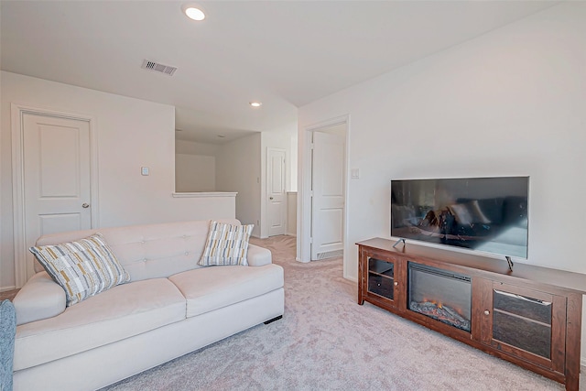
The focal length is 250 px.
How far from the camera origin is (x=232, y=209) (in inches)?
175

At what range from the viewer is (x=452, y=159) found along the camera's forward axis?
7.21 feet

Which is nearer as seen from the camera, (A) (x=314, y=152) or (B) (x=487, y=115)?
(B) (x=487, y=115)

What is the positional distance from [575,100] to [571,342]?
1474mm

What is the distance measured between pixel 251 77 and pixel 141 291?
2328 mm

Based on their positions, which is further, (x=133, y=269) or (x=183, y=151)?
(x=183, y=151)

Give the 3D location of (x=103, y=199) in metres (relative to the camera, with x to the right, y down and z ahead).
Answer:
(-2.51, 0.05, 3.35)

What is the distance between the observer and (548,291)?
56.6 inches

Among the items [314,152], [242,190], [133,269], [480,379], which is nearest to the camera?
[480,379]

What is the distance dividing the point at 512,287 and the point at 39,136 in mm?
4728

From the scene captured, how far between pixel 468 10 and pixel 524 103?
77 cm

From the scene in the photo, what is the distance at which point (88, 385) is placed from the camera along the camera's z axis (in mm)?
1335

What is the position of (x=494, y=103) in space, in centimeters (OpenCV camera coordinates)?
(157, -71, 196)

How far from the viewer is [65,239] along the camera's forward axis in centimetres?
181

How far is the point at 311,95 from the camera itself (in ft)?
11.1

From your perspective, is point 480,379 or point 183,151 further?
point 183,151

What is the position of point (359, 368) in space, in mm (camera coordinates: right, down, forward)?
(420, 1094, 1593)

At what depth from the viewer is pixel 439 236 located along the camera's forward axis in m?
2.11

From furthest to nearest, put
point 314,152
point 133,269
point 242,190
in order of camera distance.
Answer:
point 242,190 > point 314,152 > point 133,269

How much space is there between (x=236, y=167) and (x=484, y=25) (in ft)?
18.1

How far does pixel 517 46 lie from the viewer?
185 cm

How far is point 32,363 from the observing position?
1199mm

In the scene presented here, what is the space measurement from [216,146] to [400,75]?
18.8ft
